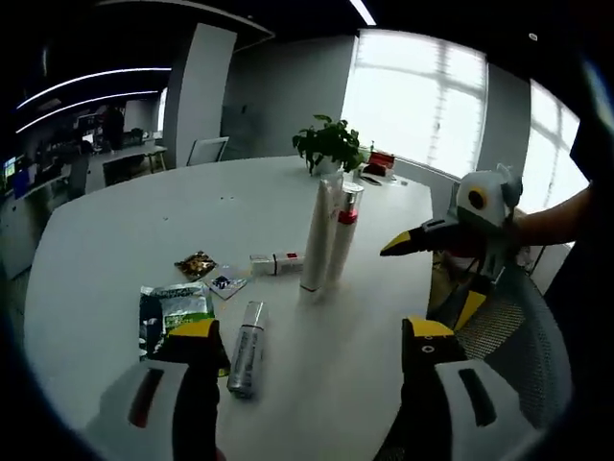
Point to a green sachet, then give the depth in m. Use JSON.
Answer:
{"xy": [174, 308], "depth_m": 0.219}

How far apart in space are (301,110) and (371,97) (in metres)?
1.009

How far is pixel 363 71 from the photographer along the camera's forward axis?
199.8cm

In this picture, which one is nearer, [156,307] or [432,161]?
[156,307]

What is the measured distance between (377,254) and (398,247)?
0.623ft

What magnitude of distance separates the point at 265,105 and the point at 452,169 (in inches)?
112.99

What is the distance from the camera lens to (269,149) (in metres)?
3.004

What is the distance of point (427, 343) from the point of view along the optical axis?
7.5 cm

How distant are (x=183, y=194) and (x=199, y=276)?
1.415 feet

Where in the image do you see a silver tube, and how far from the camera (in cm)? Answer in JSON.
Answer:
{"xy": [245, 333], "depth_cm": 19.6}

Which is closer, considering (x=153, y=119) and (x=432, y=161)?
(x=432, y=161)

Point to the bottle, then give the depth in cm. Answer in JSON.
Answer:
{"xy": [342, 231], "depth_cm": 27.9}

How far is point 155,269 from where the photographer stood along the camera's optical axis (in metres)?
0.277

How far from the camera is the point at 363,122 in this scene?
2283 millimetres

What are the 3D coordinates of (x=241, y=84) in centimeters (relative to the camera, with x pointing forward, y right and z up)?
(282.3, -128.2, 264.6)

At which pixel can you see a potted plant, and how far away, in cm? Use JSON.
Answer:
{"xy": [330, 145], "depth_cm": 95.3}

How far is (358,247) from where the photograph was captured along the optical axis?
1.523 ft

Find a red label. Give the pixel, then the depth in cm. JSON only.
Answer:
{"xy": [275, 261], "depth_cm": 32.5}

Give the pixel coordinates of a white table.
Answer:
(114, 231)

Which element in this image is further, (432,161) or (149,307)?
(432,161)

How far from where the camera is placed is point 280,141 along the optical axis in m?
2.866

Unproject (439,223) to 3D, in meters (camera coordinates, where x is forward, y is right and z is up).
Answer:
(0.248, 0.182, 0.009)

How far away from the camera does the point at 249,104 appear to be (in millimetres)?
2882
